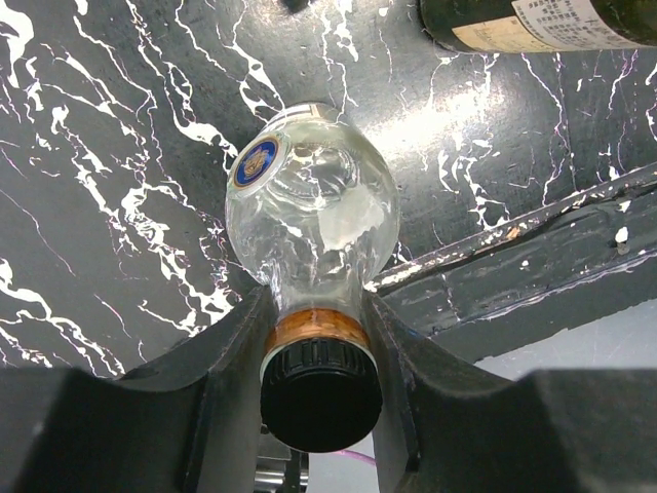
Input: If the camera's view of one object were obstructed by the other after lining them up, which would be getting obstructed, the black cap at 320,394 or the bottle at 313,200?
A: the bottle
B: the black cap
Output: A
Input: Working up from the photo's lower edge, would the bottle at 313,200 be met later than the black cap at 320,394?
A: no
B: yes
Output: B
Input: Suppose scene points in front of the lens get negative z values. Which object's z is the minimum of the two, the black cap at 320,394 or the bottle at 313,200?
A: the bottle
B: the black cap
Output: A
